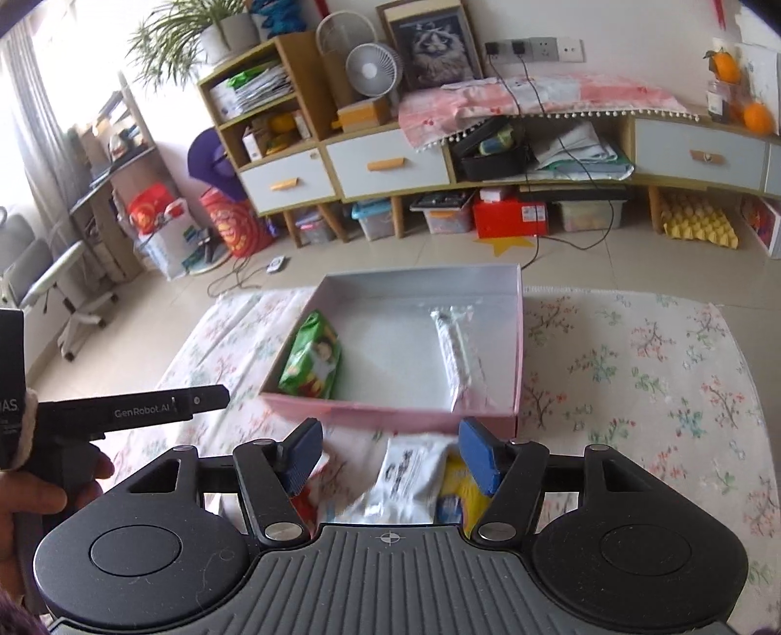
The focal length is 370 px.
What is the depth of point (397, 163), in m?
0.98
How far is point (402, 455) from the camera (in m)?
0.28
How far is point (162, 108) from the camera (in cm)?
127.6
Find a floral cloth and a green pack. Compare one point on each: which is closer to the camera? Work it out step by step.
Floral cloth: at (647, 375), depth ≈ 28.7 cm
Green pack: at (310, 369), depth ≈ 34.8 cm
Compare the depths: 28.7 < 34.8
Answer: floral cloth
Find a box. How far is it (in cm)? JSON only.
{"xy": [391, 384], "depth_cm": 37.0}
